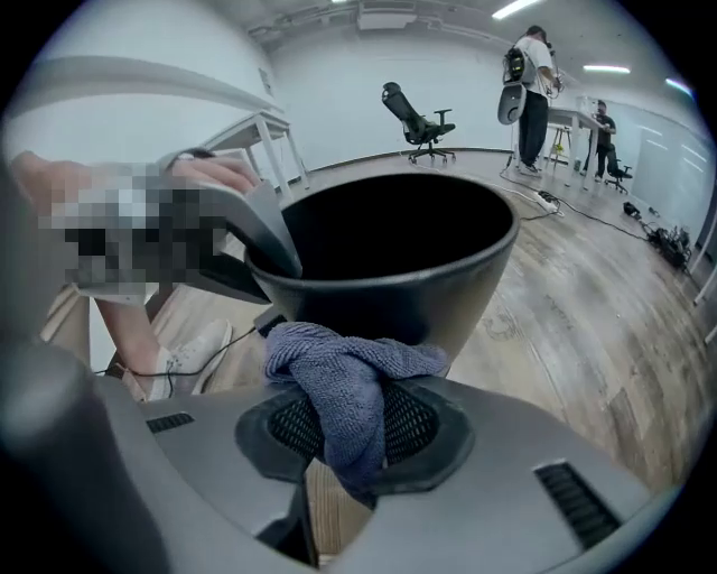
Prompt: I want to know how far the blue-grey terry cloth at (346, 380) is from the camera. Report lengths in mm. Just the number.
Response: 56

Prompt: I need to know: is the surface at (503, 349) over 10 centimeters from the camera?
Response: Yes

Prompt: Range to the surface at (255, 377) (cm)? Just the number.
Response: 29.2

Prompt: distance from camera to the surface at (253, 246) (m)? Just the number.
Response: 0.112

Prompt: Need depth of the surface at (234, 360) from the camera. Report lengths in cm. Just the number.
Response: 32.7

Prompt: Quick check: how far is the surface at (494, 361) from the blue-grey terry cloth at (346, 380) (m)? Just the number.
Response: 0.303

